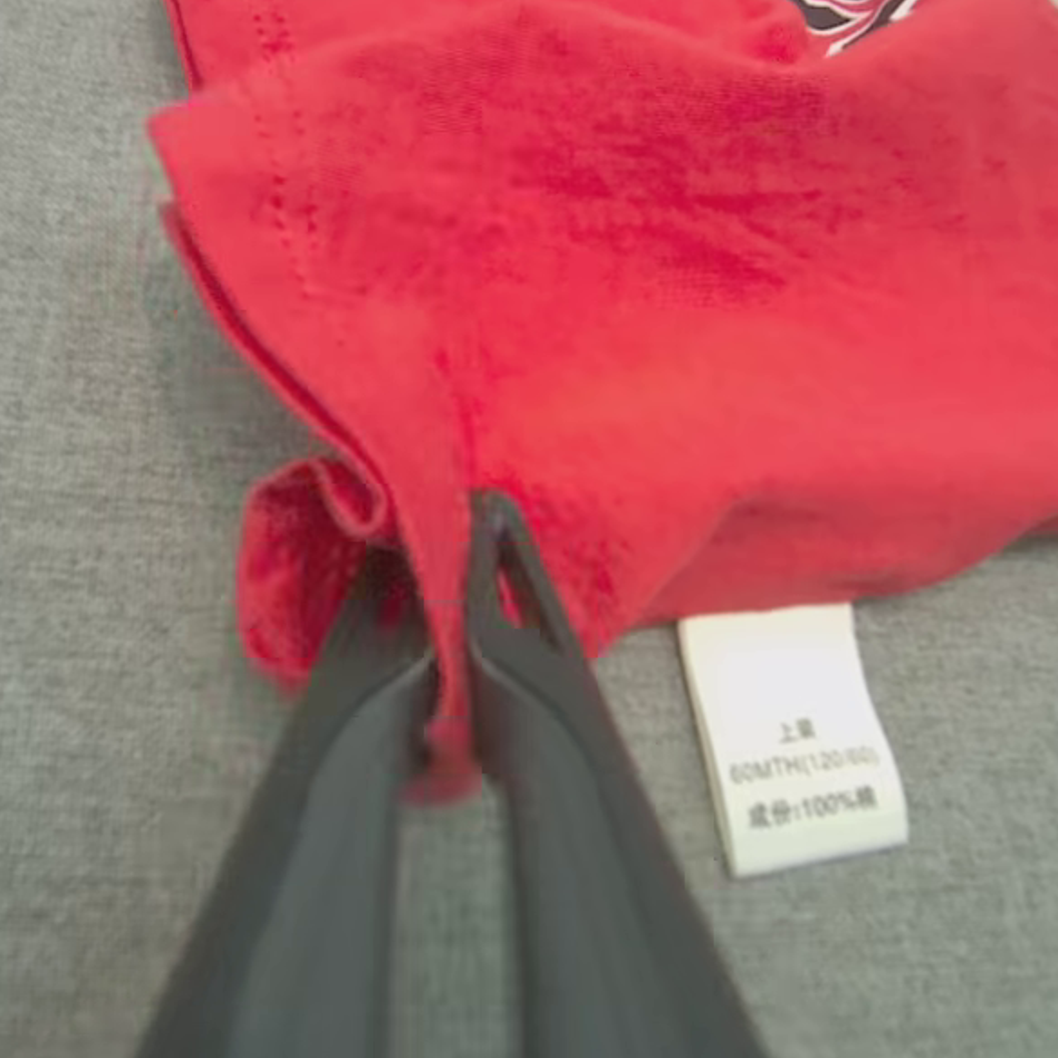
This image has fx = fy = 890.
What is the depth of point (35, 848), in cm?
8.6
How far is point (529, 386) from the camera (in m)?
0.125
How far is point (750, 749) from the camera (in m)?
0.107
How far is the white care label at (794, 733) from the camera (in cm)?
10.7
